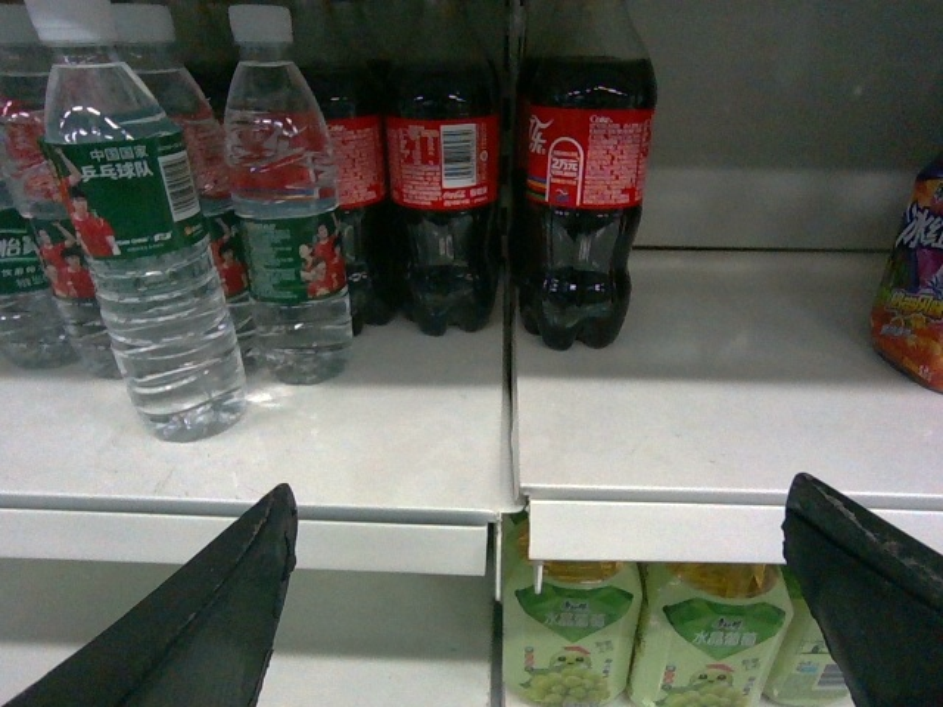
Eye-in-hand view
L/R of the red spouted pouch w.r.t. gripper: Right.
distance from camera to the red spouted pouch: 38.2cm.
